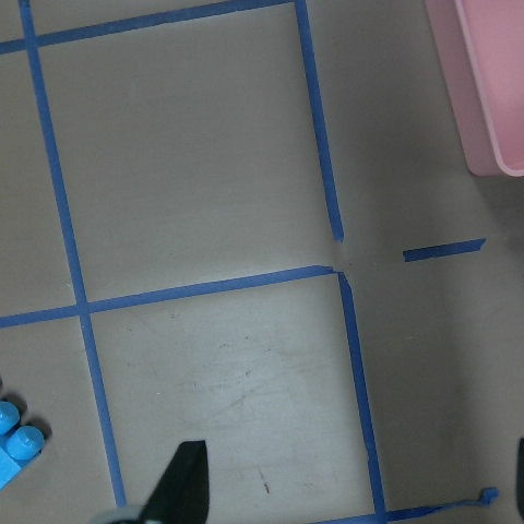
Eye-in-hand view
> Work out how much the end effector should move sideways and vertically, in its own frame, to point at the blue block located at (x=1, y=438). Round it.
To center the blue block located at (x=1, y=438) on the tool axis, the gripper moves 31 cm left and 13 cm down.
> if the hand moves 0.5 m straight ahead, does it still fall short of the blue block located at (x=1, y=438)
No.
